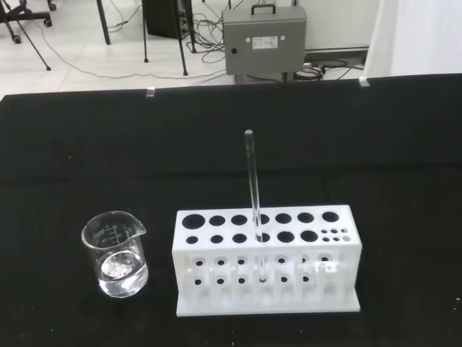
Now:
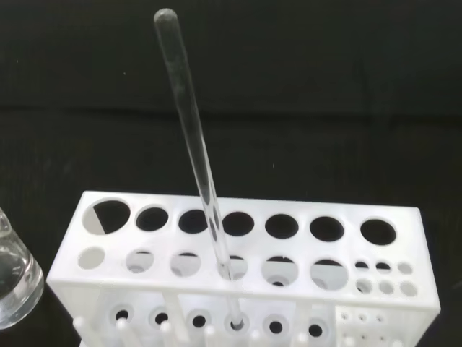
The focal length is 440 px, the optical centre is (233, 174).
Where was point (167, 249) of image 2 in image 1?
[228, 232]
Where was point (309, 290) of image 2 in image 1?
[300, 243]
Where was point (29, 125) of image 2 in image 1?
[110, 187]
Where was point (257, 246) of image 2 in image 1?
[273, 228]
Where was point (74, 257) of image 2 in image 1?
[183, 239]
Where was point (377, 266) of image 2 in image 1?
[331, 231]
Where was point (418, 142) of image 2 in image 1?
[352, 180]
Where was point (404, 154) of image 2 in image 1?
[345, 187]
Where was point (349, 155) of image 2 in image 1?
[313, 190]
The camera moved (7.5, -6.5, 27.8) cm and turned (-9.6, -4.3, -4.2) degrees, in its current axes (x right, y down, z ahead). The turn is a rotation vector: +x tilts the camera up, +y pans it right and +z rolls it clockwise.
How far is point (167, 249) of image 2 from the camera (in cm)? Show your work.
Same point in image 1: (228, 232)
Lens distortion: small
Corrected for the turn = (228, 232) rotated by (9.6, 4.3, 4.2) degrees = (260, 159)
Shift in x = 260 - 167 = 93 px
Pixels from centre = 260 - 233 = 27 px
Depth = (focal length × move right - pixels from centre × move ahead) / shift = (440 × 7.5 - 27 × 27.8) / 93 = (3300 - 750.6) / 93 = 2549.4 / 93 = 27.4 cm
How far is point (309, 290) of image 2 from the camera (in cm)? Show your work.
Same point in image 1: (300, 243)
Lens distortion: small
Corrected for the turn = (300, 243) rotated by (9.6, 4.3, 4.2) degrees = (331, 175)
Shift in y = 175 - 290 = -115 px
Pixels from centre = 175 - 174 = 1 px
Depth = (focal length × move down - pixels from centre × move ahead) / shift = (440 × (-6.5) - 1 × 27.8) / (-115) = (-2860 - 27.8) / (-115) = -2887.8 / (-115) = 25.1 cm
